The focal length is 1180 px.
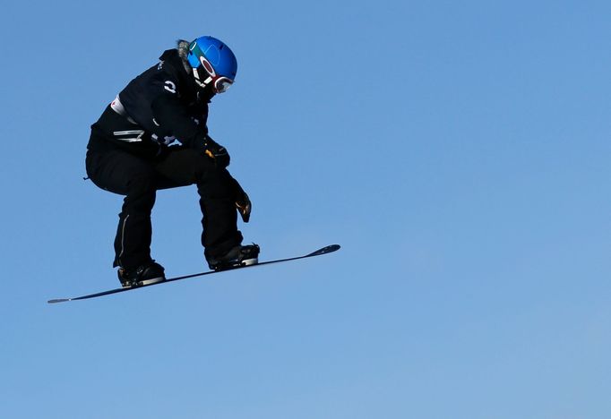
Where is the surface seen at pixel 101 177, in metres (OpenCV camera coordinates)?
(-2.77, -0.43, 15.96)

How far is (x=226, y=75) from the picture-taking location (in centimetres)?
1509

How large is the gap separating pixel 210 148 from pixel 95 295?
2.77 metres

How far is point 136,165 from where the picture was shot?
1562 centimetres

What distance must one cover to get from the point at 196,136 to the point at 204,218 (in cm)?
168

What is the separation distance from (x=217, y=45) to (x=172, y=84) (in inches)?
30.5

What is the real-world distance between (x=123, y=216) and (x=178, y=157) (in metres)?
1.10

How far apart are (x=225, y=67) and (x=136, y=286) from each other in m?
3.17

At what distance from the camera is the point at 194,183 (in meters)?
16.0

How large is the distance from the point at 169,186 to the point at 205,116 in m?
1.14

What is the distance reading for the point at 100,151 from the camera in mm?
16062

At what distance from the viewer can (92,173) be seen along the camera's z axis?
16.1 metres

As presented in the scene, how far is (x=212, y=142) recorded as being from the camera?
14836 millimetres

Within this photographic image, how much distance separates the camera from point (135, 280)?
15727 millimetres

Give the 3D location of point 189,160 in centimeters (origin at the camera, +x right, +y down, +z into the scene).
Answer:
(-156, -66, 1577)

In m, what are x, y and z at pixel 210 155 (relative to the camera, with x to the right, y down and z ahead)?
(-1.19, -0.68, 14.75)

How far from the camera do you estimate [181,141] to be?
14867mm

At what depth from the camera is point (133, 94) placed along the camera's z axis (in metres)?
15.6
